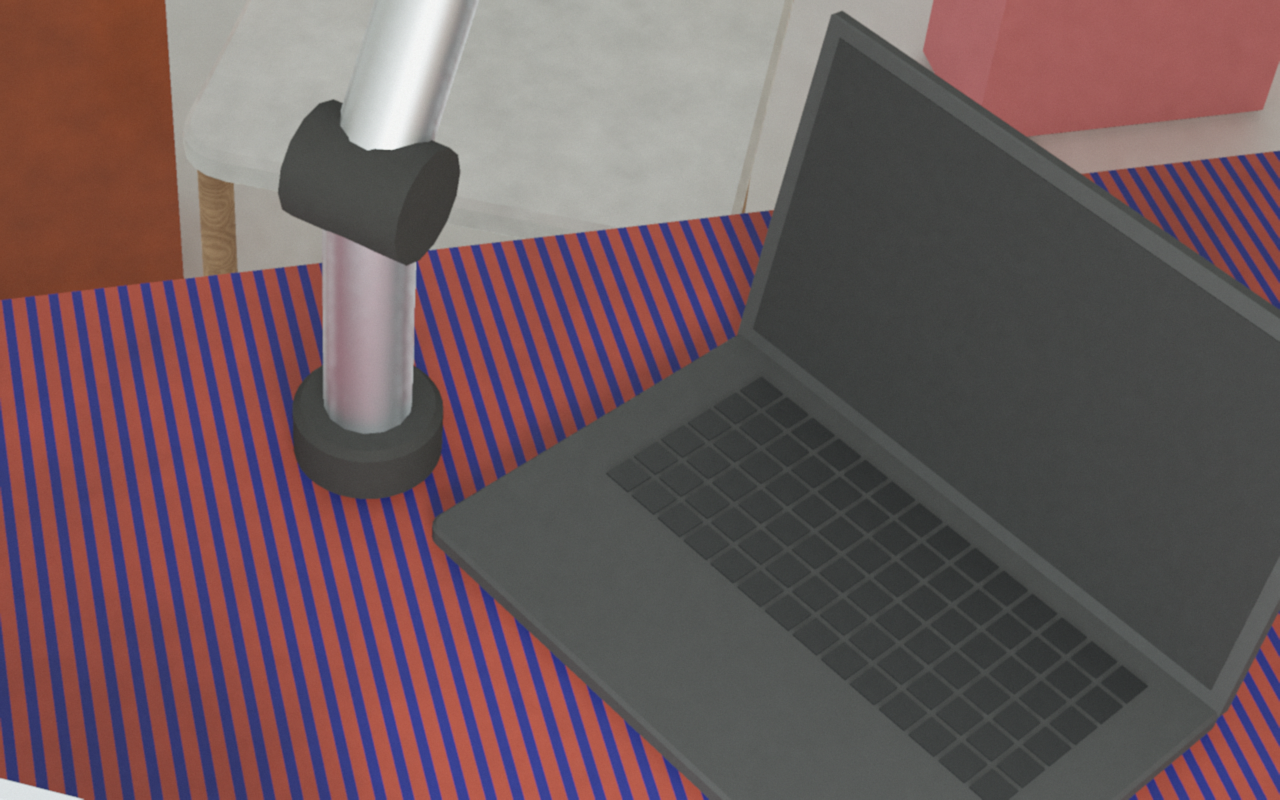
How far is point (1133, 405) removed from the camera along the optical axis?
1130mm

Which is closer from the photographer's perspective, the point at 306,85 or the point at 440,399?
the point at 440,399

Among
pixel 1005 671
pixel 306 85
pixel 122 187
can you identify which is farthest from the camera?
pixel 122 187

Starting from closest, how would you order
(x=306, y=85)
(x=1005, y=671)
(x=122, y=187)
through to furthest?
1. (x=1005, y=671)
2. (x=306, y=85)
3. (x=122, y=187)

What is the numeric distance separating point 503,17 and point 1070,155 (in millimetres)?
893

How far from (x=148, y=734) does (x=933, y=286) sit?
0.431 m

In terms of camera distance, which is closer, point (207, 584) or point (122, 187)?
point (207, 584)

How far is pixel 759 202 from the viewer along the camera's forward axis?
2592mm

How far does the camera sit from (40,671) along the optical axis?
1128 mm

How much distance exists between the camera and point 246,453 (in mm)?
1233

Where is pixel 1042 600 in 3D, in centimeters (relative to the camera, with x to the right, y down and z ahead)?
(19.7, 9.8, 119.4)

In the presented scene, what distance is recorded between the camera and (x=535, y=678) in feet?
3.771

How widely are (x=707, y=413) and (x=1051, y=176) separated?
0.237 meters

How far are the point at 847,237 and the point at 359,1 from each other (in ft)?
2.950

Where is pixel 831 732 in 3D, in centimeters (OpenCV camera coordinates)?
(8.9, 15.4, 112.7)

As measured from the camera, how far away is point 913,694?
3.760ft

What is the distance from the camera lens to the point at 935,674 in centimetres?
115.6

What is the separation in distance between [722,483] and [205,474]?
0.260 metres

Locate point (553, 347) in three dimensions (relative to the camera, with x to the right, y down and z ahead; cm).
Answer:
(-4.6, -2.8, 130.6)

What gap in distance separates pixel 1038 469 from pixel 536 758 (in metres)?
0.283

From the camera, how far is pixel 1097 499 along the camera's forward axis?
1.164 m

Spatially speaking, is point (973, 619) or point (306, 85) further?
point (306, 85)

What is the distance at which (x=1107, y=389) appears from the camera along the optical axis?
44.79 inches
